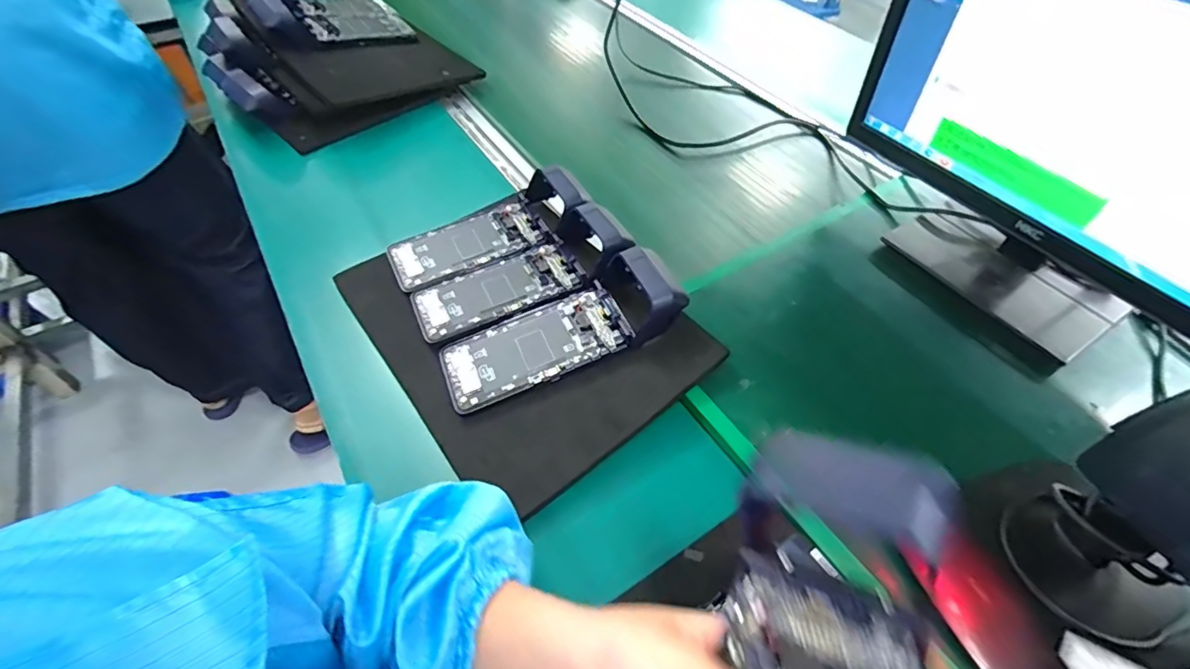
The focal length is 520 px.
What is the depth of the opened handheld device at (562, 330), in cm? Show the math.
Opposite edges: (449, 393), (671, 276)
True span ≈ 23.2 cm
Span in the image = √((671 − 449)² + (393 − 276)²) = 251 px
Distance = focal length × true span ÷ span in the image = 520 × 23.2 ÷ 251 = 48.1 cm
